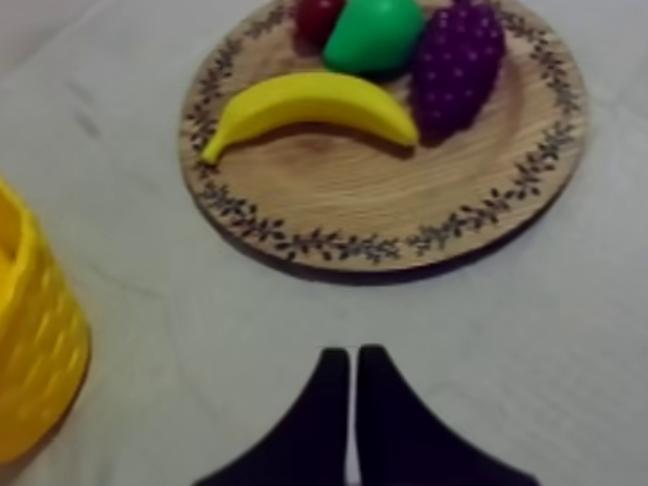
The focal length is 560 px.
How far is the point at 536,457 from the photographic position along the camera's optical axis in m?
0.284

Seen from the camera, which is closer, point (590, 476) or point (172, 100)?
point (590, 476)

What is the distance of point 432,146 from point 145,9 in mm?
376

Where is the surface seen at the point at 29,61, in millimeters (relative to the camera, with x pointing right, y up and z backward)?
(-346, 214, -566)

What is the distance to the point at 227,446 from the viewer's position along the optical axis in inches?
12.61

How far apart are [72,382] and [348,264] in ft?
0.659

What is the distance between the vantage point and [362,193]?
0.391 meters

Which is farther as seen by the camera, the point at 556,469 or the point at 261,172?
the point at 261,172

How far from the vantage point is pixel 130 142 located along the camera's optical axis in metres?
0.462

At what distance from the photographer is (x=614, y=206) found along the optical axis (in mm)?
350

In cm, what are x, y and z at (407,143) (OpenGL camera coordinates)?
(5.9, 7.0, -38.7)

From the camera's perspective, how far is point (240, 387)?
33.9 cm

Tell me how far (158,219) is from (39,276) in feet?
0.446

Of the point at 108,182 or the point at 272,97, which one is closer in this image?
the point at 272,97

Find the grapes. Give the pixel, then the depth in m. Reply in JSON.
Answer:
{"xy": [456, 58], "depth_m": 0.379}

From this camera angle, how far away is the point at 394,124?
15.13 inches

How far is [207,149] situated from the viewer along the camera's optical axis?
16.21 inches

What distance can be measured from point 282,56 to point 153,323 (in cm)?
25.4
